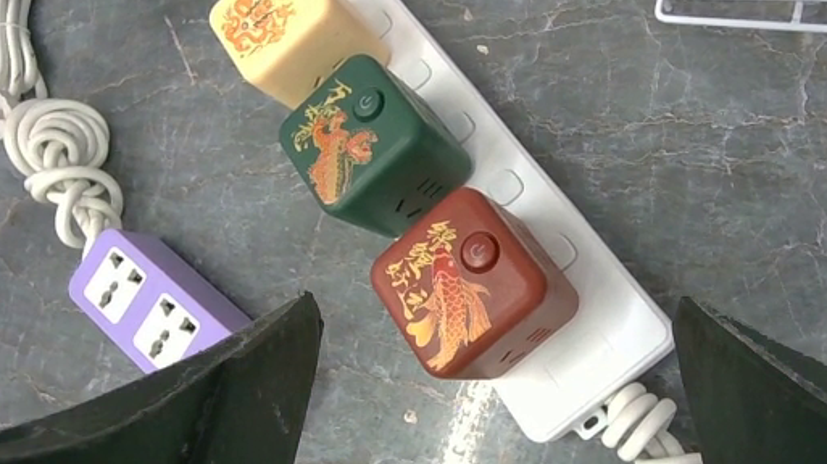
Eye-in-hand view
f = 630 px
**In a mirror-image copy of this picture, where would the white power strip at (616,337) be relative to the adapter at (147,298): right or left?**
left

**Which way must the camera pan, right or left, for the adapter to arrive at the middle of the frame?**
left

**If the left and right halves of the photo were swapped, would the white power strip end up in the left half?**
yes

